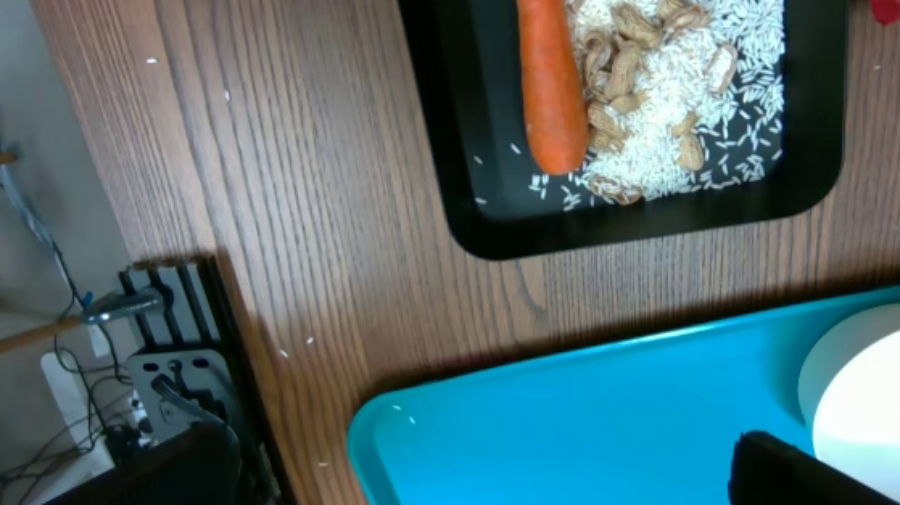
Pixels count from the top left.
- Determine the lateral and vertical displacement of the end effector required to align it with the black tray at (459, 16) in the end effector's frame. Use a full sentence.
- For a straight-on approach to the black tray, shift the end effector 13mm to the left and 70mm up.
- would 100mm of forward travel leave the gripper short of the red snack wrapper
- Yes.
- To get the tool pointing straight at the red snack wrapper, which way do I go and by how much? Use a full sentence.
- You point straight at the red snack wrapper after moving 173mm to the right and 76mm up.
- Work out how far the black tray is from the camera's viewpoint. Tell me briefly.
- The black tray is at a depth of 266mm.
